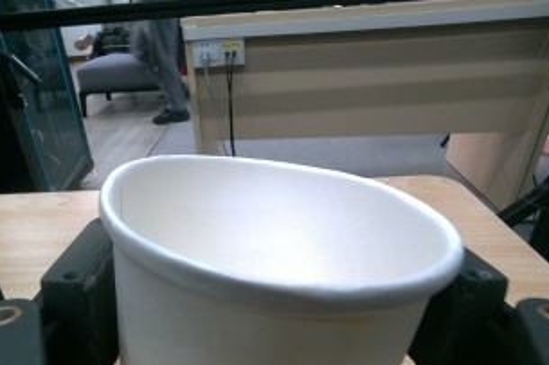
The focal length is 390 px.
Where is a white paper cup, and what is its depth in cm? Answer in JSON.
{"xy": [285, 261], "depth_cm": 11.4}
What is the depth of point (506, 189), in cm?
146.6
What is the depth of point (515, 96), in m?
1.274
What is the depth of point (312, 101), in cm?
133.4
